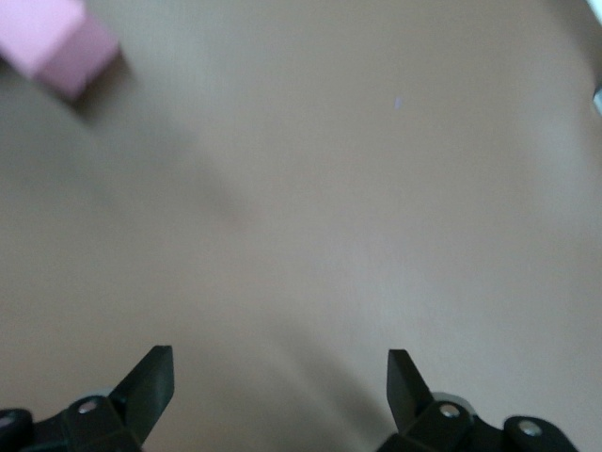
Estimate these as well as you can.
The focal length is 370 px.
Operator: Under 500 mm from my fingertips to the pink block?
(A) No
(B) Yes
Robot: (B) Yes
